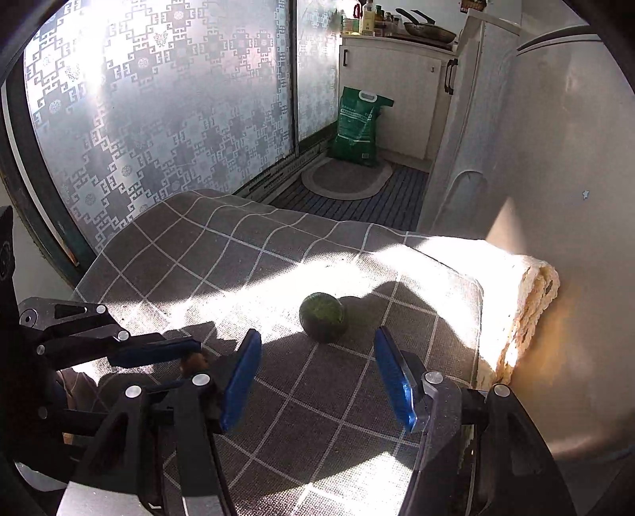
- Identify whichever of pixel x=207, y=225 and the round green ball @ x=322, y=316 lies farther from the camera.
A: the round green ball @ x=322, y=316
B: pixel x=207, y=225
- B
- I need to know: is the grey checked-cloth desk @ x=190, y=254 over 9 centimeters from the camera?
A: No
B: Yes
- B
- depth check: pixel x=472, y=411 vs pixel x=366, y=159, which is farther
A: pixel x=366, y=159
B: pixel x=472, y=411
- A
- How far does the grey checked-cloth desk @ x=190, y=254 sit from the round green ball @ x=322, y=316?
A: 7 centimeters
B: 13 centimeters
- B
- the depth at pixel x=327, y=411?
A: 11 centimeters
B: 27 centimeters
C: 18 centimeters
- A
- Hey, which is nearer the camera, pixel x=355, y=151 or pixel x=181, y=166?
A: pixel x=355, y=151
B: pixel x=181, y=166
- B
- Along the viewing direction, how far away is pixel x=241, y=111?
A: 292 centimeters
B: 64 centimeters
C: 30 centimeters
D: 136 centimeters
- B
